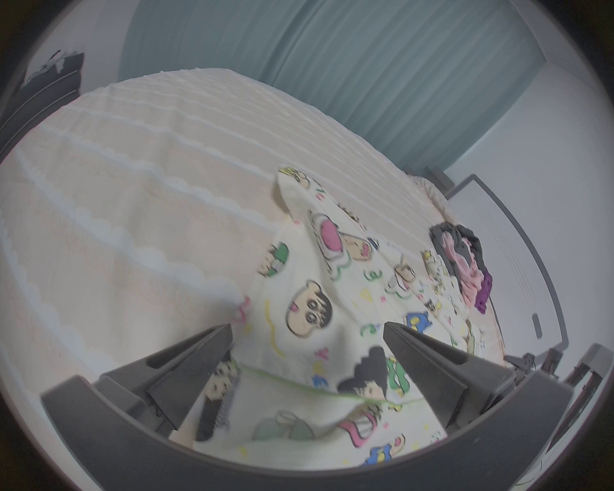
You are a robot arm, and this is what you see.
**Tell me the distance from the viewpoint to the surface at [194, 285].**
9.7cm

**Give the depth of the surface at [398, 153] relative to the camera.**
121.9cm

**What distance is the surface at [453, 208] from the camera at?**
110.8cm

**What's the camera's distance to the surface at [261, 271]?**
12.8cm

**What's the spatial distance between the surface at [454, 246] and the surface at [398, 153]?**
116.4cm

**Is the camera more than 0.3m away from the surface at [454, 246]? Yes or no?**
yes

